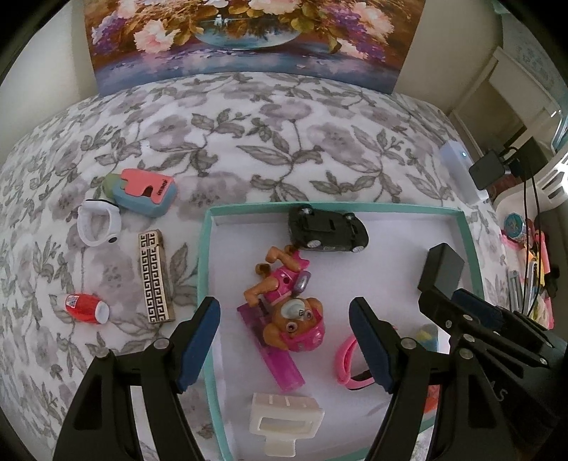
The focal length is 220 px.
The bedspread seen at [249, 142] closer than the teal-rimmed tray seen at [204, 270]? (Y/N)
N
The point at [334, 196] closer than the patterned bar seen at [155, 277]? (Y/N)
N
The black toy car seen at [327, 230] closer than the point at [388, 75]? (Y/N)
Y
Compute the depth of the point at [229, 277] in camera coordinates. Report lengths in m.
The point at [229, 277] sits about 0.174 m away.
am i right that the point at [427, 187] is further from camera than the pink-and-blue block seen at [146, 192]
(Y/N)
Y
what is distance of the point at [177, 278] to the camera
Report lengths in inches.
It's 6.7 in away.
